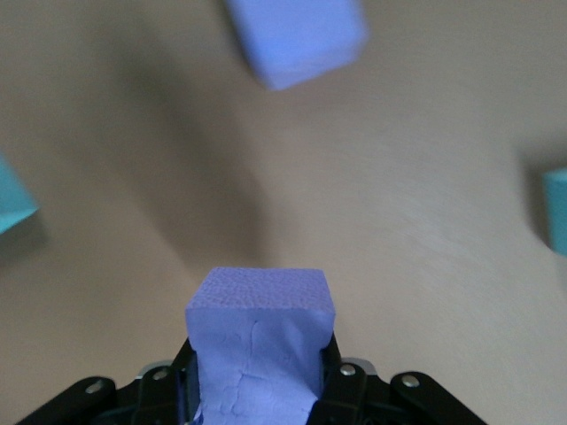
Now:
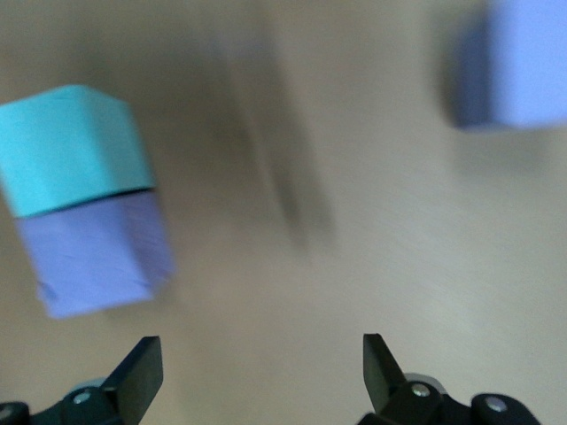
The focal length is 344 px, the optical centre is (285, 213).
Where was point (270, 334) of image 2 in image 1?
hidden
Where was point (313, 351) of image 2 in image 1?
hidden
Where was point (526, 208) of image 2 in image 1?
[375, 145]
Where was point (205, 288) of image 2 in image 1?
[120, 285]
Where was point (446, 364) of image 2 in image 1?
[350, 304]
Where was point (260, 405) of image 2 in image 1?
hidden
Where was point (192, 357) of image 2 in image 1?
[128, 350]
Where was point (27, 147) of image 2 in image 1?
out of view
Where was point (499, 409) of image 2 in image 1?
on the gripper
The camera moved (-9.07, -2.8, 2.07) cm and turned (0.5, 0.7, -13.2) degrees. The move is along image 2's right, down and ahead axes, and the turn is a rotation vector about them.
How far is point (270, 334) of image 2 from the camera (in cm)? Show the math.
Same point in image 1: hidden, so can't triangulate
Estimated depth ≈ 26.4 cm
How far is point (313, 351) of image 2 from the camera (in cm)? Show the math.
Same point in image 1: hidden, so can't triangulate
Estimated depth ≈ 26.3 cm
